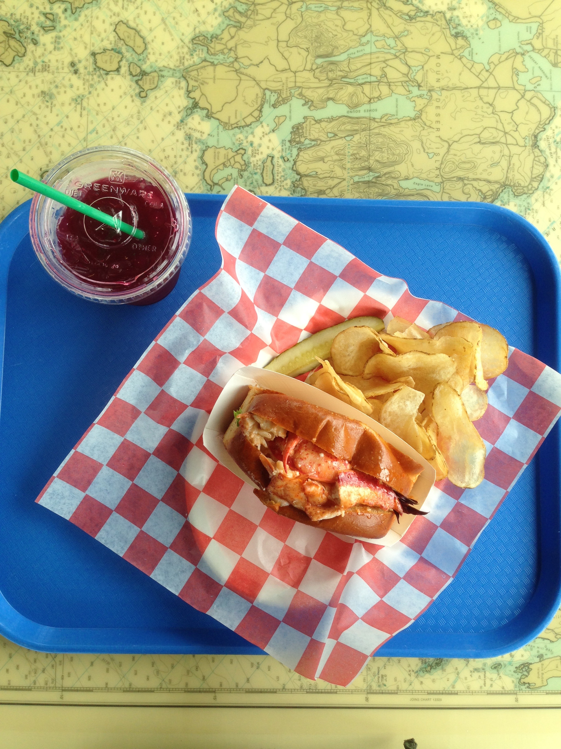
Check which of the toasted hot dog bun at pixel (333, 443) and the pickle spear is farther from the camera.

The pickle spear

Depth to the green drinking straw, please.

48.4 centimeters

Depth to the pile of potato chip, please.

53.2 centimeters

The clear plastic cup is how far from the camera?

51.3 centimeters

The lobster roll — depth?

47.8 centimeters

